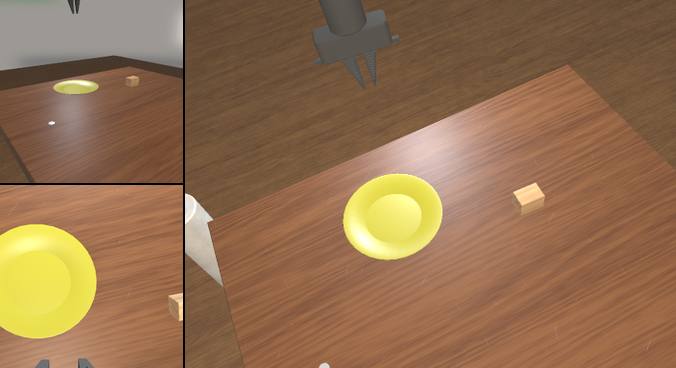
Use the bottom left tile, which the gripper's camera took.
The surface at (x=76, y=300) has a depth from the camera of 42.2 centimeters.
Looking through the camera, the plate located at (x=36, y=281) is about 40.7 centimeters away.
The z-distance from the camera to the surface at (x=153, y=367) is 49.9 centimeters.
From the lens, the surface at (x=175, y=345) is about 49.4 centimeters away.
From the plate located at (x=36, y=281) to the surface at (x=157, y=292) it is 21.8 centimeters.
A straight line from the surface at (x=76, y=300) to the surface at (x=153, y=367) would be 22.0 centimeters long.
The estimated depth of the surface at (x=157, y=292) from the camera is 45.8 centimeters.
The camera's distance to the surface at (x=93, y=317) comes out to 44.8 centimeters.
